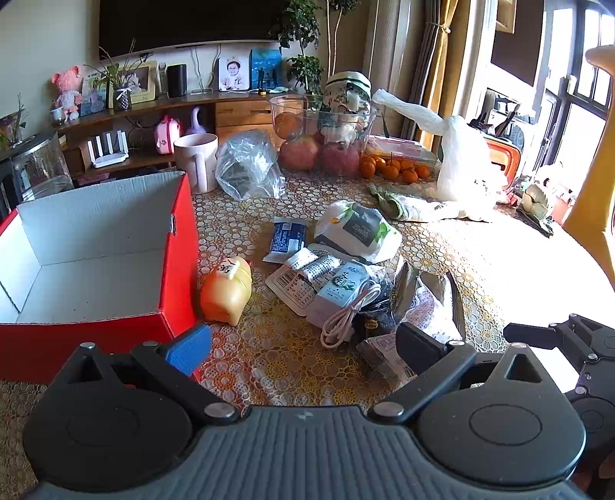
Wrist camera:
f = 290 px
Do you think the surface at [514, 308] or the surface at [152, 112] is closer to the camera? Tell me briefly.
That's the surface at [514, 308].
Given 300 mm, is the surface at [367, 110] nearer the camera than that?
no
Is the surface at [354, 314] more remote from the camera than the surface at [153, 74]?
no
Ranking the surface at [378, 187] and the surface at [399, 369] by distance from the camera, which comes out farther? Tell me briefly.
The surface at [378, 187] lies farther out.
